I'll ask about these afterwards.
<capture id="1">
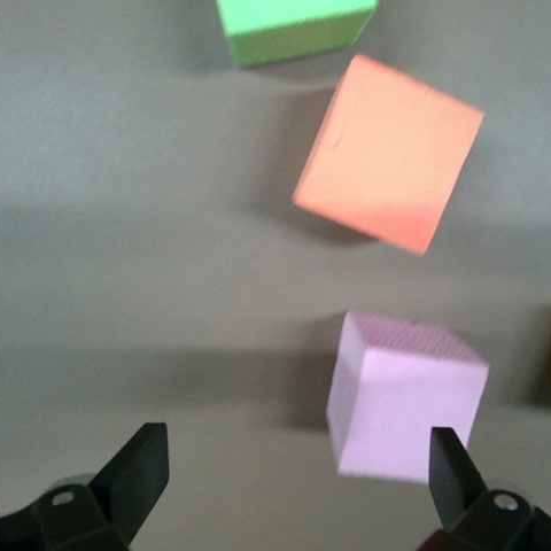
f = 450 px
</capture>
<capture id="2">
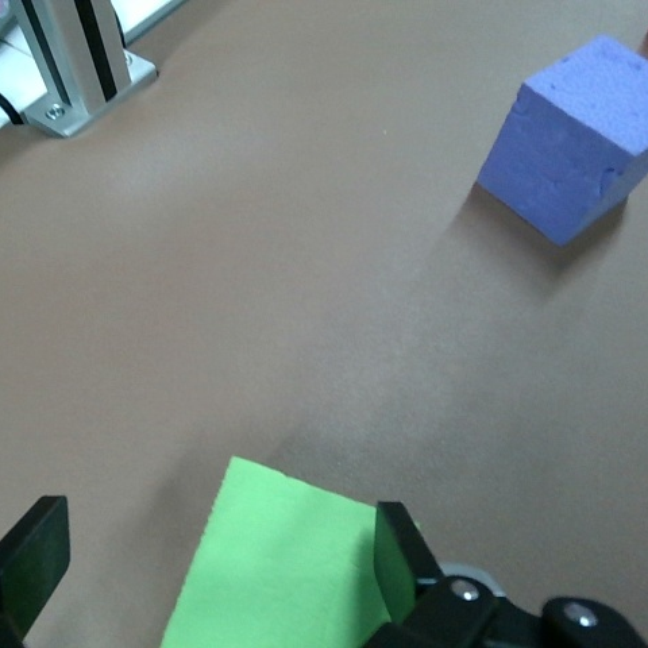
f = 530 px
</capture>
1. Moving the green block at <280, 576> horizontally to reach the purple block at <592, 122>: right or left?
right
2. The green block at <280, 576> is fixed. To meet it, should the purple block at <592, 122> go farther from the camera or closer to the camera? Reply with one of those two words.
closer
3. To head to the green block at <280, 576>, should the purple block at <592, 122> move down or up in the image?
down
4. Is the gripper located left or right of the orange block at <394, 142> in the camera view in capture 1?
left
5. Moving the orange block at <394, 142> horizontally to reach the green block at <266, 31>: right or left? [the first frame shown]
left
